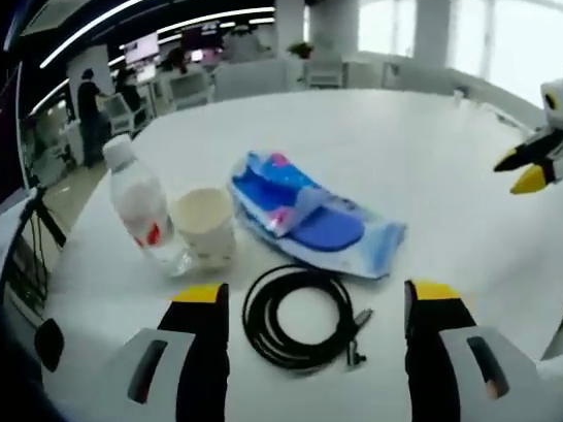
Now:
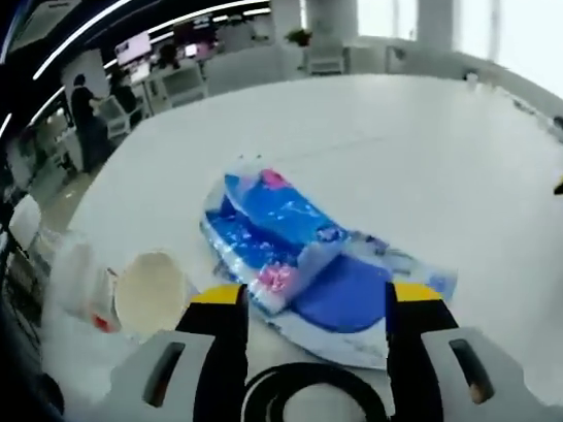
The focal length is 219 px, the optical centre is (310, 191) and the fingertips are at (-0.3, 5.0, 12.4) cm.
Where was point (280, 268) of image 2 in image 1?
[283, 209]
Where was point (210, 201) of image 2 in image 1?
[235, 171]
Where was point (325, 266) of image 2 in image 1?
[312, 211]
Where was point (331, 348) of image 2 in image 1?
[316, 259]
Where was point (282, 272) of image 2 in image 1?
[284, 211]
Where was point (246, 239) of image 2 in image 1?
[260, 194]
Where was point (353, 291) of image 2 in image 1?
[332, 227]
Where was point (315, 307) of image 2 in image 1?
[305, 235]
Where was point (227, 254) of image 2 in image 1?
[247, 202]
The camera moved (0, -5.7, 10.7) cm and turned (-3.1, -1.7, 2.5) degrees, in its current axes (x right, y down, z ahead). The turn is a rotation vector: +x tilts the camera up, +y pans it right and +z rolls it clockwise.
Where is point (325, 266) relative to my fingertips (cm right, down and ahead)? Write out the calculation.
In image 1: (312, 211)
Lens distortion: small
Corrected for the turn = (312, 211) rotated by (3.1, 1.7, -2.5) degrees = (319, 199)
Shift in y = 199 − 266 = -67 px
Pixels from centre = 199 − 191 = 8 px
Depth = (focal length × move down − pixels from centre × move ahead) ÷ shift = (219 × (-5.7) − 8 × 10.7) ÷ (-67) = (-1248.3 − 85.6) ÷ (-67) = -1333.9 ÷ (-67) = 19.9 cm
Right of the camera ≈ 1.4 cm
Down from the camera ≈ 7.2 cm
Offset = (right, down, depth) − fingertips = (1.4, 7.2, 19.9) − (-0.3, 5.0, 12.4) = (1.7, 2.2, 7.5) cm
Would the fingertips close on that exact spot? no
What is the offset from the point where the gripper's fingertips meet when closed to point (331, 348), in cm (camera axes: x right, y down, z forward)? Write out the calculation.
In image 1: (316, 259)
Lens distortion: too large to triangulate
Depth by eye ≈ 13.8 cm
Right of the camera ≈ 1.6 cm
Down from the camera ≈ 12.2 cm
Offset = (right, down, depth) − fingertips = (1.6, 12.2, 13.8) − (-0.3, 5.0, 12.4) = (1.9, 7.2, 1.4) cm
Would the fingertips close on that exact spot? no
